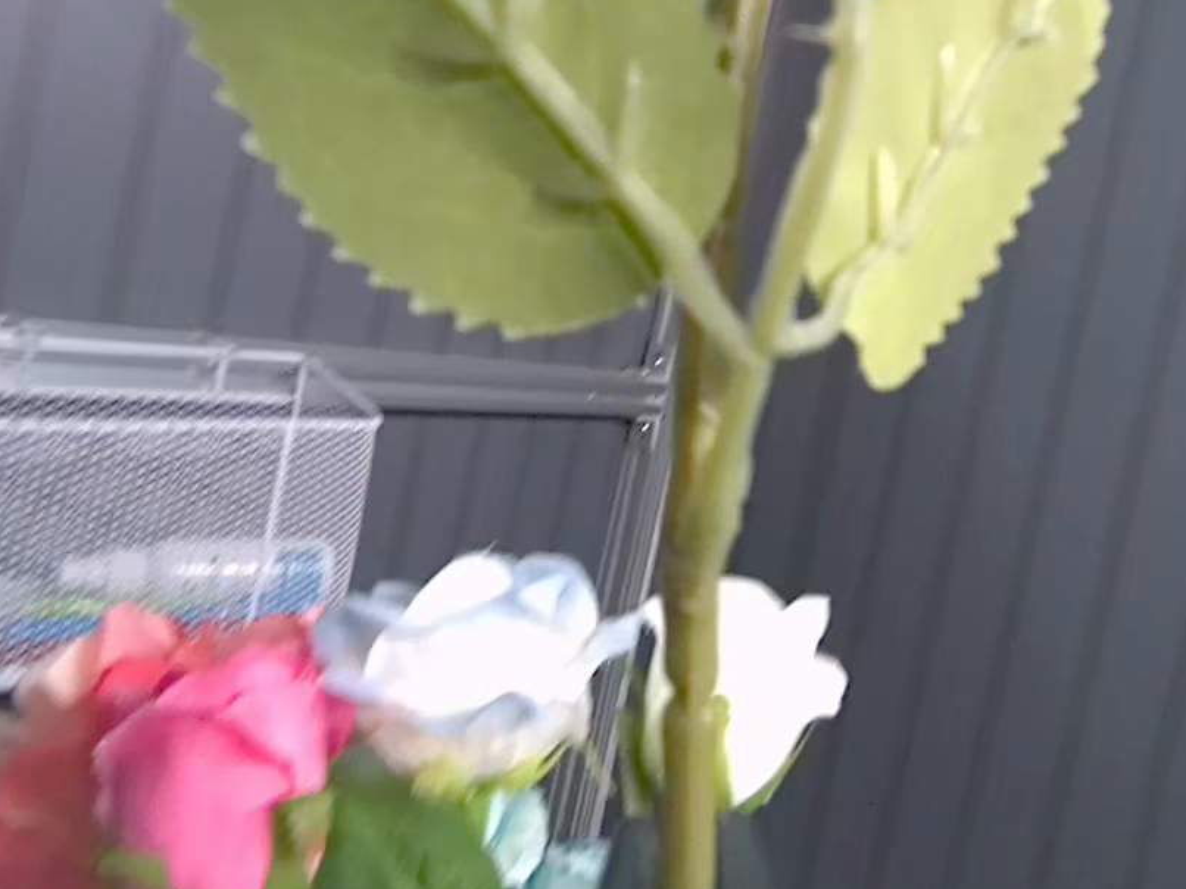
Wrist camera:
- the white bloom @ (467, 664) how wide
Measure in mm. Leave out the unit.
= 69
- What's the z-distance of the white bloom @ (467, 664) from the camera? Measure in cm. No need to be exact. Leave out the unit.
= 24
